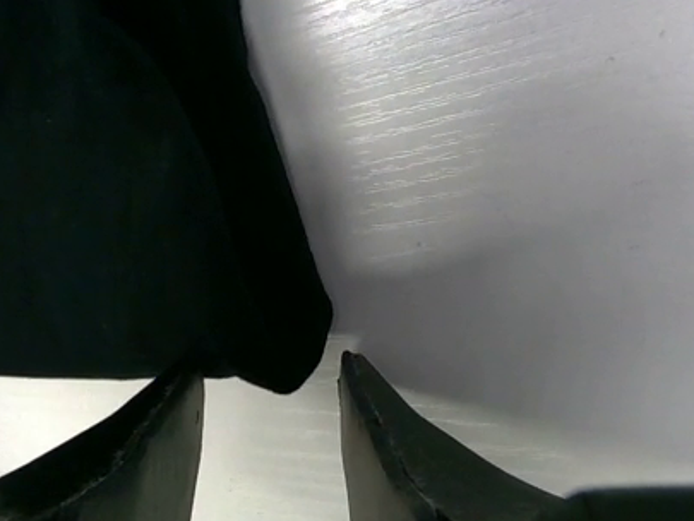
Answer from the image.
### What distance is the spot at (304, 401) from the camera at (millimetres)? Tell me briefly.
The range from the camera to the spot at (304, 401) is 165mm.

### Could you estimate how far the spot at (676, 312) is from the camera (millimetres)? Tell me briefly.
The camera sees the spot at (676, 312) at a depth of 122mm.

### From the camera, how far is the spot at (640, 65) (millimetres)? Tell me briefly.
From where the picture was taken, the spot at (640, 65) is about 108mm away.

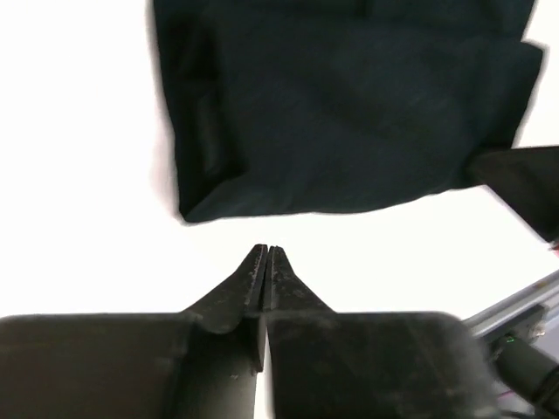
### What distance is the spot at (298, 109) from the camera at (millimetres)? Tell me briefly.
The range from the camera to the spot at (298, 109) is 147mm.

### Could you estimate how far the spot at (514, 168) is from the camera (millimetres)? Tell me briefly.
The camera sees the spot at (514, 168) at a depth of 225mm.

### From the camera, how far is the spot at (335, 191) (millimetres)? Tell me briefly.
From where the picture was taken, the spot at (335, 191) is about 173mm away.

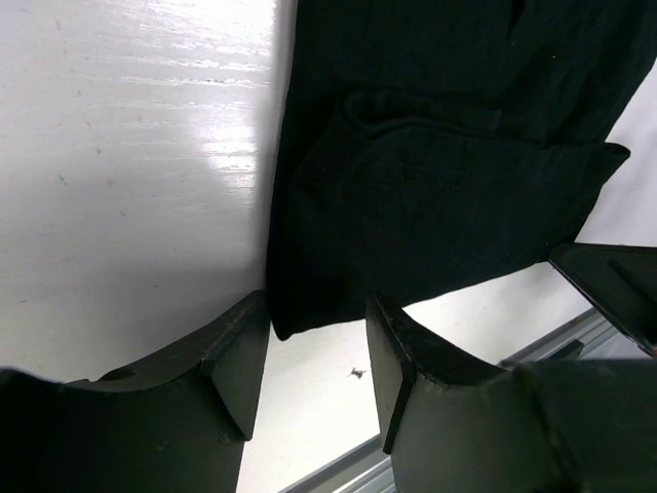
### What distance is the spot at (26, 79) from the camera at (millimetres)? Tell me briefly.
The range from the camera to the spot at (26, 79) is 84mm.

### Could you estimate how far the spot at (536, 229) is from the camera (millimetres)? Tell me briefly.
The camera sees the spot at (536, 229) at a depth of 242mm.

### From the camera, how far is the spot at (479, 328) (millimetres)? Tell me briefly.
From where the picture was taken, the spot at (479, 328) is about 292mm away.

